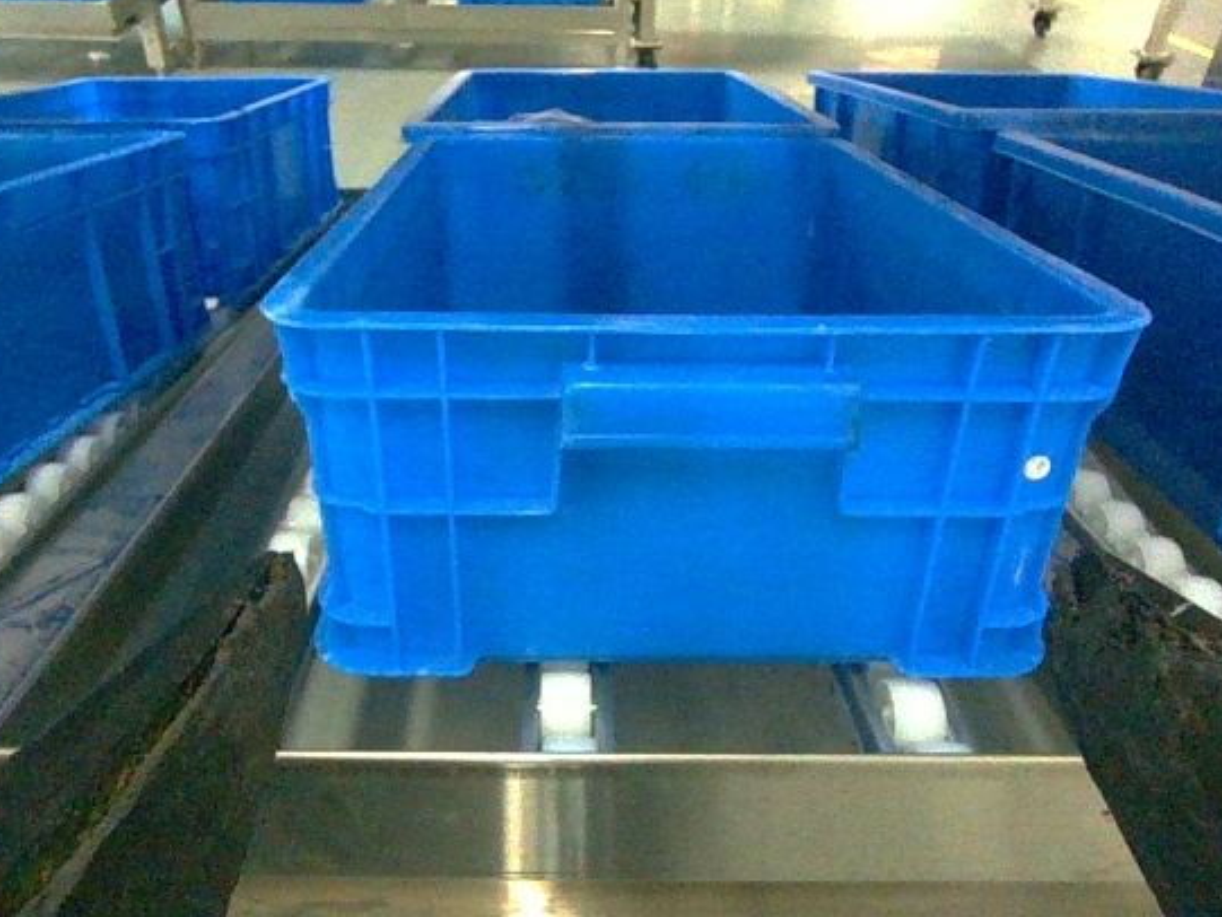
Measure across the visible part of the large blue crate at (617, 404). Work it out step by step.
Physical size ≈ 29.4 cm
Edges: (299, 404), (1105, 404)
Apparent size = 1105 - 299 = 806 px
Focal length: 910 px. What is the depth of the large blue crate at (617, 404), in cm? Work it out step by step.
Distance = focal length · physical size / apparent size = 910 · 29.4 / 806 = 33.2 cm
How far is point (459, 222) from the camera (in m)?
0.729
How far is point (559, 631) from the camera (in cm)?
37.3
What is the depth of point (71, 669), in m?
0.384
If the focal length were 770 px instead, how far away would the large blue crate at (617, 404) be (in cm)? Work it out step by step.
Distance = focal length · physical size / apparent size = 770 · 29.4 / 806 = 28.1 cm
